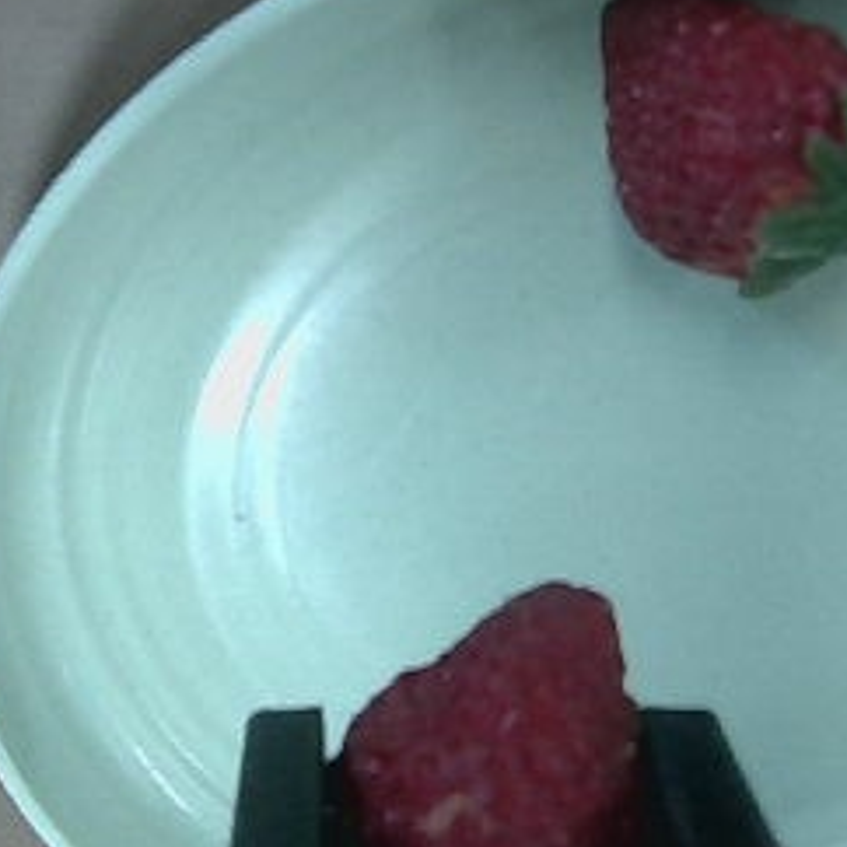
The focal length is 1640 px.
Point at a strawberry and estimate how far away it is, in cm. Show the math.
Position in the image: (750, 127)
Edges: (752, 5), (752, 292)
Size in the image = 292 - 5 = 287 px
True size ~ 3.2 cm
Distance from the camera = focal length * true size / size in the image = 1640 * 3.2 / 287 = 18.3 cm
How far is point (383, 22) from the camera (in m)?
0.181
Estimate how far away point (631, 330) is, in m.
0.216
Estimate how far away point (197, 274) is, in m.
0.205
